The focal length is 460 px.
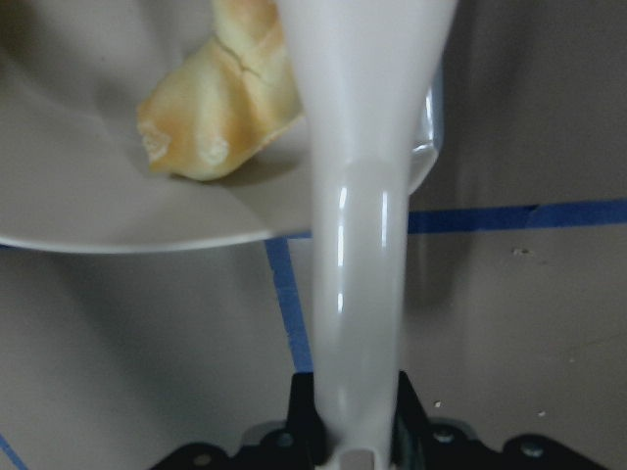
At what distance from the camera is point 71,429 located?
295mm

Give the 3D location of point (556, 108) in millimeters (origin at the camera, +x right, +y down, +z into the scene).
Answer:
(77, -41, 144)

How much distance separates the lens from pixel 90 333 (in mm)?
241

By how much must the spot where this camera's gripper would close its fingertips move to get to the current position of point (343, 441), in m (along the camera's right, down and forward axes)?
(-0.004, 0.001, -0.029)

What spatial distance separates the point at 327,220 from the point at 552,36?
0.292ft

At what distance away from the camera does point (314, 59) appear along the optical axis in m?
0.103

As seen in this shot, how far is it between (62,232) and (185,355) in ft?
0.422

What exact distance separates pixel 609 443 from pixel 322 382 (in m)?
0.177

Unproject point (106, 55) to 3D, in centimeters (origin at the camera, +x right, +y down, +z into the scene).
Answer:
(-7.2, -6.3, 15.7)

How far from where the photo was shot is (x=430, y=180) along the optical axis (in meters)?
0.164

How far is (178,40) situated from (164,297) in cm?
11.8

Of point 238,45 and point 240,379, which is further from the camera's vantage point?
point 240,379

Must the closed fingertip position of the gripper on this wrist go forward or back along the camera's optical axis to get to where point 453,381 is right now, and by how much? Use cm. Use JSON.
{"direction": "forward", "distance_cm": 5.4}

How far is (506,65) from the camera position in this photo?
0.140 meters

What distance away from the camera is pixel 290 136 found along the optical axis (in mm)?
162

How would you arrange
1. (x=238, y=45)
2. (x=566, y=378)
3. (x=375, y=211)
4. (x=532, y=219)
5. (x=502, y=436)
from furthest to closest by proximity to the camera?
(x=502, y=436)
(x=566, y=378)
(x=532, y=219)
(x=238, y=45)
(x=375, y=211)

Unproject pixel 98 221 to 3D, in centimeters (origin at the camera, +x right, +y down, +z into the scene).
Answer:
(-6.3, -0.4, 13.3)

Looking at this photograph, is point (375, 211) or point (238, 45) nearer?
point (375, 211)

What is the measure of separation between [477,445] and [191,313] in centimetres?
14.8

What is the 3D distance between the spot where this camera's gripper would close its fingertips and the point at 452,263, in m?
0.066

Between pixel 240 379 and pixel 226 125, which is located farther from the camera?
pixel 240 379

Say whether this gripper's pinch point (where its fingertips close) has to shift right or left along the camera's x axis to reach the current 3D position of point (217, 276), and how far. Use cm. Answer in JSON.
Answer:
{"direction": "left", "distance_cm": 5.6}

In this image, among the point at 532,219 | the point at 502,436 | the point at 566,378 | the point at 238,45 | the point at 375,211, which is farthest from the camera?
the point at 502,436

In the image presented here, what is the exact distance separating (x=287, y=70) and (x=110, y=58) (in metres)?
0.070

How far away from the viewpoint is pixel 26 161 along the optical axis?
14.0cm

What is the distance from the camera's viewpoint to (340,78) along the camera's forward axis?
10.3cm

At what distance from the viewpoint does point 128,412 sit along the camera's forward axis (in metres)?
0.273
